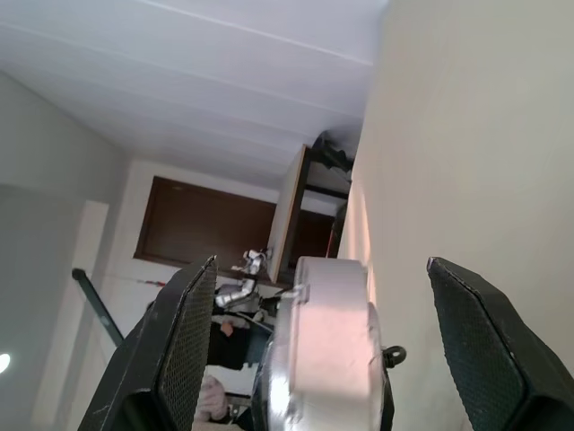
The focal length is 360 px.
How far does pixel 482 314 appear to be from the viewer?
7.8cm

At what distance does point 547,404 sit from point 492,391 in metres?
0.012

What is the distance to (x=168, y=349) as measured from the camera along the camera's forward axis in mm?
69

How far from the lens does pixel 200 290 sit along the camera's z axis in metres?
0.091

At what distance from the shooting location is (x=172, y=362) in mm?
70

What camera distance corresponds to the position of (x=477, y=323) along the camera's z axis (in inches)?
3.12

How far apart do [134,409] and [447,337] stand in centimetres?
7.9

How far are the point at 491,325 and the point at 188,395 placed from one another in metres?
0.067

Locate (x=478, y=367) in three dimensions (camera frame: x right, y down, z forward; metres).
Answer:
(0.044, 0.034, 0.079)

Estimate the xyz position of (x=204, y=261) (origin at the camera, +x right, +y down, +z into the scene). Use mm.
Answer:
(-22, 13, 101)

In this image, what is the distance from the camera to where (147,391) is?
0.204 ft

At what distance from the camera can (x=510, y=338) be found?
0.071 metres

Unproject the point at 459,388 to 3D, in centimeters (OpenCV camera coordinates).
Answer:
(4.4, 4.3, 8.8)

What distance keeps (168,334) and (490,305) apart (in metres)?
0.070

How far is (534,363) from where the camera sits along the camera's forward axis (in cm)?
6.6

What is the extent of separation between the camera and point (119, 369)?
2.63 inches

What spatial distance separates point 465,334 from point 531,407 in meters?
0.023

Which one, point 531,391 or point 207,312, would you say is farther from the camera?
point 207,312

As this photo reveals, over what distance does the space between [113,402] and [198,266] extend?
0.042 m
